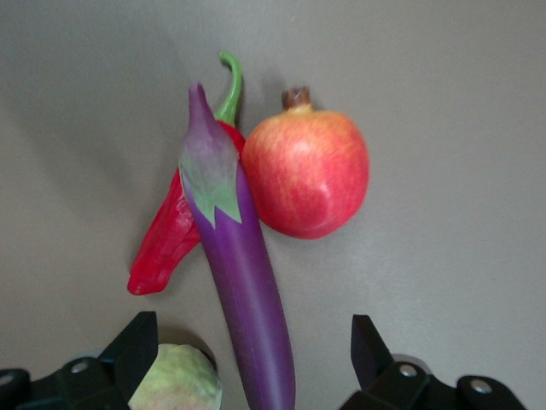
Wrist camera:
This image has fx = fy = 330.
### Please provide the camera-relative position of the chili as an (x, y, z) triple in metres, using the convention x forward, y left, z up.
0.211, 0.069, -0.023

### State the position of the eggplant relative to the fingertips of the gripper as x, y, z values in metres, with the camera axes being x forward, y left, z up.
0.024, 0.008, 0.020

